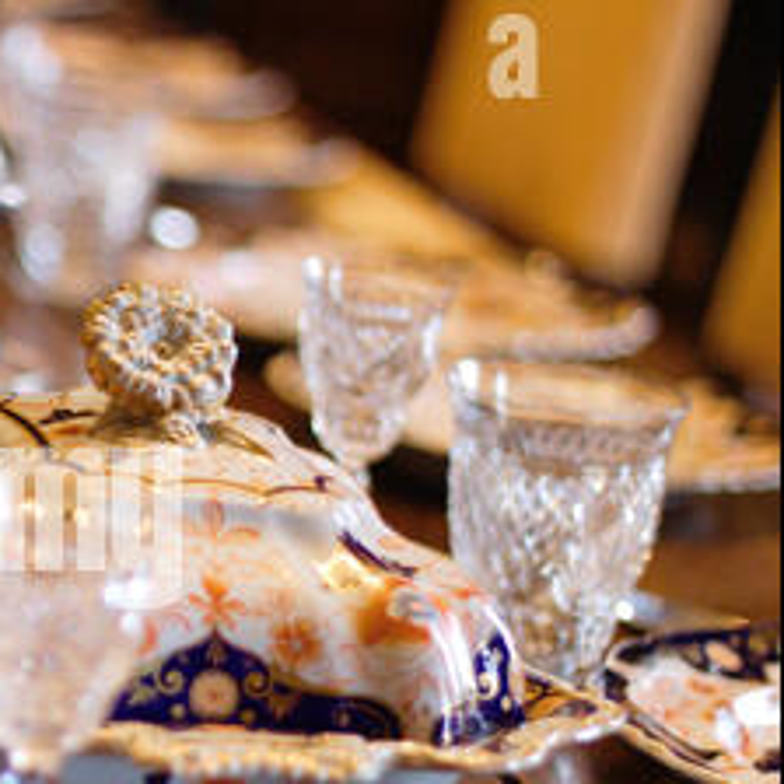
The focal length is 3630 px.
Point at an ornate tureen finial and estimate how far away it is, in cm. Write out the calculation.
Location: (159, 358)
Opposite edges: (106, 295), (204, 439)
Apparent size = sqrt((204 - 106)^2 + (439 - 295)^2) = 174 px
Real size ≈ 5.1 cm
Depth = focal length * real size / apparent size = 3630 * 5.1 / 174 = 106.4 cm
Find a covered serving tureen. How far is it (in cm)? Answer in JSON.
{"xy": [239, 642], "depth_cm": 101.4}
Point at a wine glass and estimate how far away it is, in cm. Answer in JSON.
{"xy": [40, 719], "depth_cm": 91.2}
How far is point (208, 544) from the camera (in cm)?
102.6
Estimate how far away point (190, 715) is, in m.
1.013
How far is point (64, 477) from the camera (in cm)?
102.2
